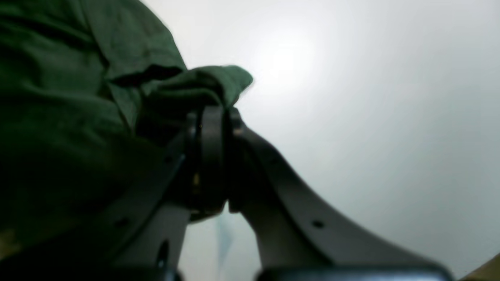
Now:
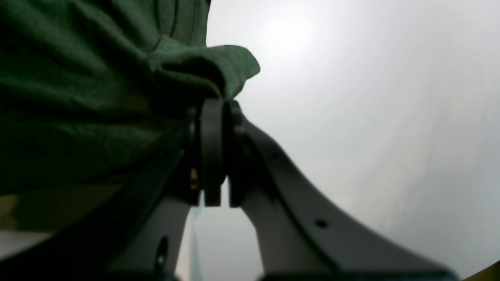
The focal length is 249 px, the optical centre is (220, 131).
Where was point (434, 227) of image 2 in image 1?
[467, 199]
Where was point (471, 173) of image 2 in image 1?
[490, 140]
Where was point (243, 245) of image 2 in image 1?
hidden
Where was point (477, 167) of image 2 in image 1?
[495, 134]
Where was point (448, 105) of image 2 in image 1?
[447, 80]
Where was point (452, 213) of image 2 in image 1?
[482, 182]
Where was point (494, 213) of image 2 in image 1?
out of view
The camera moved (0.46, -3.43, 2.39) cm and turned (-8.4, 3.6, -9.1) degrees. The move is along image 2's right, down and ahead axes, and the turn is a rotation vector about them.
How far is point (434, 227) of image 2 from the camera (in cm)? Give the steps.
In image 1: (467, 199)
Lens distortion: small
Without the rotation = (467, 199) rotated by (8.4, -3.6, 9.1) degrees = (420, 192)
Shift in y = 192 - 227 = -35 px
Pixels from centre = 192 - 131 = 61 px
Depth = (focal length × move down - pixels from centre × move ahead) / shift = (249 × (-3.43) - 61 × 2.39) / (-35) = (-854.07 - 145.79) / (-35) = -999.86 / (-35) = 28.6 cm
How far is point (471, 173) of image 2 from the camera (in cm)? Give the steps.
In image 1: (490, 140)
Lens distortion: too large to triangulate
Estimated depth ≈ 29.9 cm
